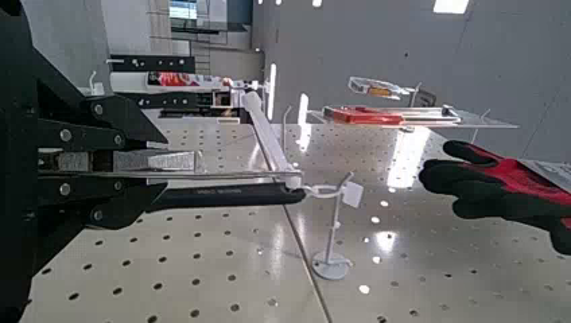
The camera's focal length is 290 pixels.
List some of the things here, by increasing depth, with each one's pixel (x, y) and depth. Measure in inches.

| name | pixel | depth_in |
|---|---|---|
| red black work glove | [486, 185] | 8.9 |
| white metal hook | [329, 265] | 10.4 |
| clear plastic package | [358, 85] | 21.9 |

